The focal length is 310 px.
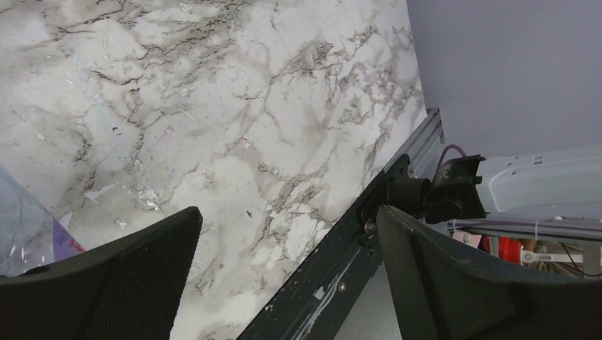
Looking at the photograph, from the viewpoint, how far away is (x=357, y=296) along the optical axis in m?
0.438

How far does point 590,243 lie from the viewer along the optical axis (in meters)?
0.631

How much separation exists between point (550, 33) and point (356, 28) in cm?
36.1

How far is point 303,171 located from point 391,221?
0.760 feet

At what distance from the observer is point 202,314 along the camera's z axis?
257mm

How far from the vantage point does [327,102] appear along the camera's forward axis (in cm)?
39.6

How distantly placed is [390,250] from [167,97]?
0.645ft

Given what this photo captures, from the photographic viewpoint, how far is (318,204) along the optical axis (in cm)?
37.8

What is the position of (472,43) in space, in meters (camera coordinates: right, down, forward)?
(0.336, -0.248, 0.601)

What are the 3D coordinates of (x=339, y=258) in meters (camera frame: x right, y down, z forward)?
(0.051, 0.118, 0.412)

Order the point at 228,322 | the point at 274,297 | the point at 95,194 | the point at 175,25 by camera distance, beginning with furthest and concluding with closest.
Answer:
the point at 274,297
the point at 228,322
the point at 175,25
the point at 95,194

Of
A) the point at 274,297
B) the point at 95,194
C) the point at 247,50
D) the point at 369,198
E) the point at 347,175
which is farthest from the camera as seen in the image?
the point at 369,198

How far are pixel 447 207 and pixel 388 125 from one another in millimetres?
177

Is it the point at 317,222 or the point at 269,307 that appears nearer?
the point at 269,307

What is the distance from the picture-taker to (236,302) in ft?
0.930

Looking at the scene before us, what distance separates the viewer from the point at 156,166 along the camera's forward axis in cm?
23.0

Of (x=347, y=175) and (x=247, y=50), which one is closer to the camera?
(x=247, y=50)

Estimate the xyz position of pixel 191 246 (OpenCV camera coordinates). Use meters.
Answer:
(-0.049, 0.034, 0.137)

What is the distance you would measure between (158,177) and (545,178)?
0.404 metres

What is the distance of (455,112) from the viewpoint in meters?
0.688

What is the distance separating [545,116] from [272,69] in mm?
575

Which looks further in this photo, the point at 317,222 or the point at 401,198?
the point at 401,198

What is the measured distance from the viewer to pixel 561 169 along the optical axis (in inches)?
13.40
